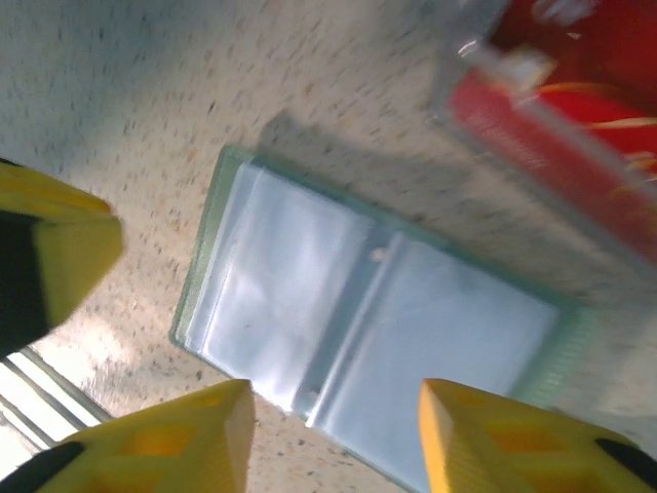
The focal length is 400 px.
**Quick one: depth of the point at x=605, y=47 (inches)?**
3.7 in

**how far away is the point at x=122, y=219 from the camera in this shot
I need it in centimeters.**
20.7 cm

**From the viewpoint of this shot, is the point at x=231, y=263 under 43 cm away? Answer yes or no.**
Yes

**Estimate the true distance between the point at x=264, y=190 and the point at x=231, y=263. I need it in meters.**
0.037 m

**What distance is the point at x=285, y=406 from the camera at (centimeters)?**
18.0 cm

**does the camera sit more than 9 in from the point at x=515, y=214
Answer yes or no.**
No

